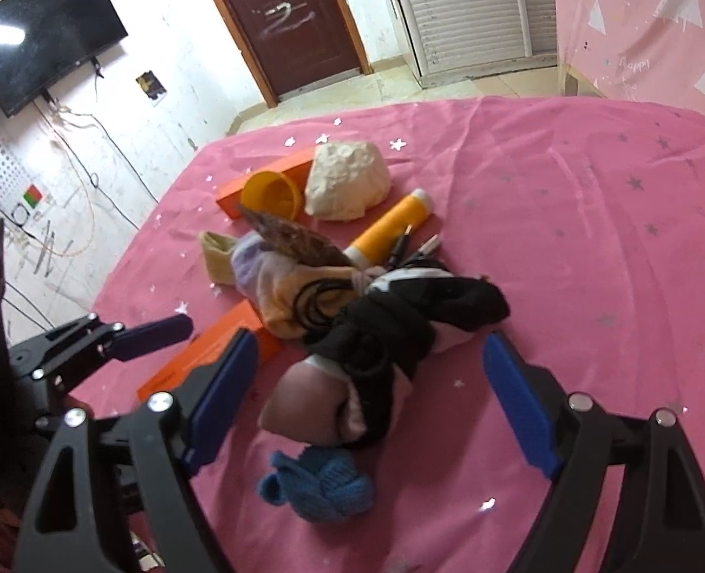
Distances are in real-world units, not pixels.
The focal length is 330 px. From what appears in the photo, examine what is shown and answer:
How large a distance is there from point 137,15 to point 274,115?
134.9cm

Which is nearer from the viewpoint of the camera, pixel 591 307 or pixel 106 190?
pixel 591 307

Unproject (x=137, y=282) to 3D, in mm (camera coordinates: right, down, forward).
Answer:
(-193, 1, 255)

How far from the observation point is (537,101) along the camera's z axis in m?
0.212

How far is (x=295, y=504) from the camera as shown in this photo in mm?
96

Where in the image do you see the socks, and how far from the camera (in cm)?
(364, 353), 11.3 cm

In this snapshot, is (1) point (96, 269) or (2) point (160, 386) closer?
(2) point (160, 386)

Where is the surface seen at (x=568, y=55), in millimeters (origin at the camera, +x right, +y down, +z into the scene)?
(982, -1025, 1001)

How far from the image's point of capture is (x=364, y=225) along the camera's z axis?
198 mm

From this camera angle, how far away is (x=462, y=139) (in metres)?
0.216

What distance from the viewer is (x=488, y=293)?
0.412 ft

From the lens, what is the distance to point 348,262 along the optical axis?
166mm

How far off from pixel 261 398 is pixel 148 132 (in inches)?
73.94

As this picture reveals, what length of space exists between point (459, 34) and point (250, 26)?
155.2 centimetres

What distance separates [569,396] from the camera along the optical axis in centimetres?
7.2

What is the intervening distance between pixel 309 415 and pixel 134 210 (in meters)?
1.628

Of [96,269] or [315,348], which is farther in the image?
[96,269]

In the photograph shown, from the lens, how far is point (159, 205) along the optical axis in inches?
12.96
